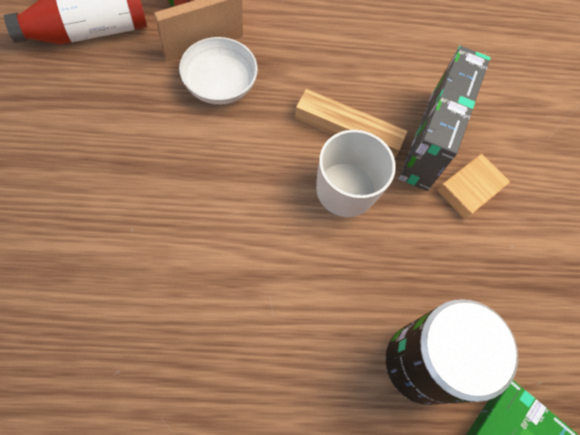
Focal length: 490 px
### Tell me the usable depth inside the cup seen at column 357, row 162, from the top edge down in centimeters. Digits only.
5.8

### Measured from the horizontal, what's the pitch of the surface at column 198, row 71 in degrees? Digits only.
1

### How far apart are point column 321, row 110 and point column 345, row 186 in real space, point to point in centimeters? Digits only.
8.8

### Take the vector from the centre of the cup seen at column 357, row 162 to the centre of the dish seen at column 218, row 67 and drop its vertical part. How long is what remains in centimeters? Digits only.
19.3

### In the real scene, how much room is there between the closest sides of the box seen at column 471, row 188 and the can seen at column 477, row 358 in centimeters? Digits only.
12.3

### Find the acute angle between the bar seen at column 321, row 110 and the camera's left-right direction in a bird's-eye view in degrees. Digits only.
24

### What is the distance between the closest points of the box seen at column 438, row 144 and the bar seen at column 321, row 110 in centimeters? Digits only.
1.2

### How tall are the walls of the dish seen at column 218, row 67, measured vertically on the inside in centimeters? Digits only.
1.9

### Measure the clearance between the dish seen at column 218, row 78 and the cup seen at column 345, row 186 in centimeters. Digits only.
11.6

